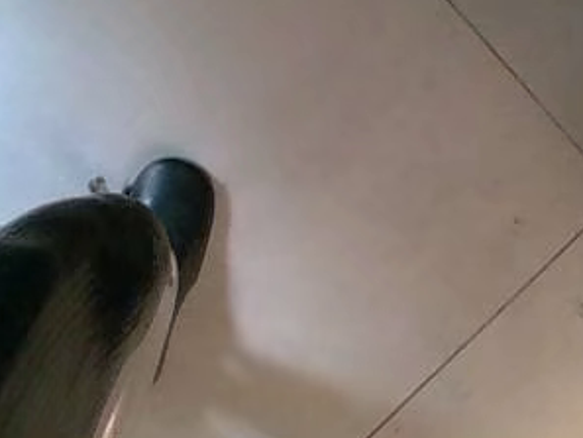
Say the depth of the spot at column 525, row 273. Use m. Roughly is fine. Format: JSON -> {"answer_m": 0.66}
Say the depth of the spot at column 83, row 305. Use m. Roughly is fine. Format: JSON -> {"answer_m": 0.08}
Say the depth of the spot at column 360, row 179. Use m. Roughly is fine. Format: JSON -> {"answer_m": 0.64}
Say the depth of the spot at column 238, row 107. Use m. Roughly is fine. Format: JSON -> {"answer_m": 0.63}
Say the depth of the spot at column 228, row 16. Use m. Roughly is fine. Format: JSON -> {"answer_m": 0.61}
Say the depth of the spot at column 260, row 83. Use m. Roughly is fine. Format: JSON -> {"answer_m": 0.62}
